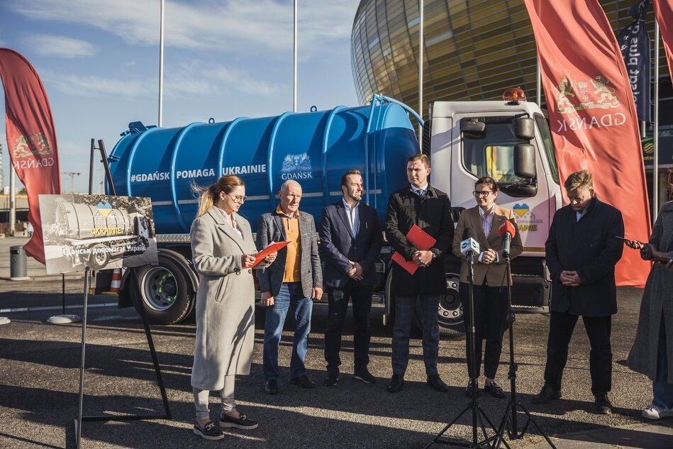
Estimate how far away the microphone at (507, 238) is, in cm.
372.3
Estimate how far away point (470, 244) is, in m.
3.50
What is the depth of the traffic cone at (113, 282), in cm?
815.6
